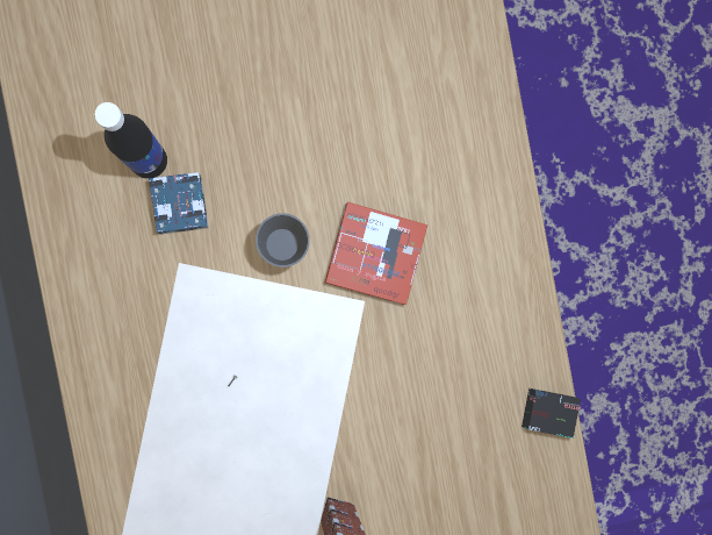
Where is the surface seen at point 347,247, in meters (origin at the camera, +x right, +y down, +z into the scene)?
(-0.013, -0.032, 0.957)

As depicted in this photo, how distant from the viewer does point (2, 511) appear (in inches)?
39.61

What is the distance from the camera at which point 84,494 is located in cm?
90.0

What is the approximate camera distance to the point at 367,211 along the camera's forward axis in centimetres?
96.4

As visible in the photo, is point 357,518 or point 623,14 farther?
point 623,14

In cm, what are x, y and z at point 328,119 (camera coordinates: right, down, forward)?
(-4.6, -24.2, 98.6)

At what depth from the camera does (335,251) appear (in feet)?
3.13

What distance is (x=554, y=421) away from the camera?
981 mm

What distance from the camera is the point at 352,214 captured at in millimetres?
960

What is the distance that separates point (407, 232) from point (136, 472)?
57.7 centimetres

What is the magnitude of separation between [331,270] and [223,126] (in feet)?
0.95

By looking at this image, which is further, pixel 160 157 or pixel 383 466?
pixel 383 466

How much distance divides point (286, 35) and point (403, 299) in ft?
1.54

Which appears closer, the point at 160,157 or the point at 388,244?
the point at 160,157

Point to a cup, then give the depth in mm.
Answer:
[282,240], 961 mm

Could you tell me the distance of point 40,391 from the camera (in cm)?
126.3

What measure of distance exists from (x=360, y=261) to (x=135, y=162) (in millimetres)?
368

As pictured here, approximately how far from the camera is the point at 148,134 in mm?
808

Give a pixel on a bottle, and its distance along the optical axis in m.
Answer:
(131, 141), 0.779 m

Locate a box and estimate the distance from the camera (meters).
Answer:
(178,202), 0.918 meters
